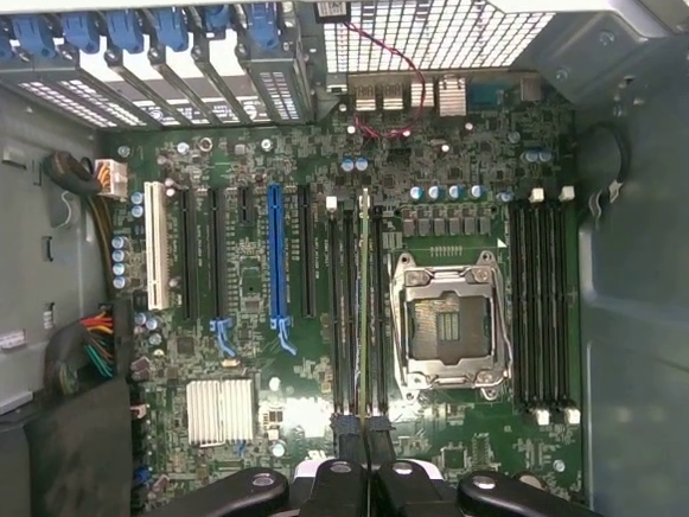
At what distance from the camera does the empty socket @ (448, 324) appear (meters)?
0.319 meters
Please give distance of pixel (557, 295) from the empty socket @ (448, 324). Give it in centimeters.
7.7 centimeters
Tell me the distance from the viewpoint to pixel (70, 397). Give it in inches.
9.7 inches
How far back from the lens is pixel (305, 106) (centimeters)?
28.7 centimeters
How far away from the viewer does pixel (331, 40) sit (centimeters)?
23.9 centimeters
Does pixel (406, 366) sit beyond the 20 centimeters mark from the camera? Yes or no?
Yes
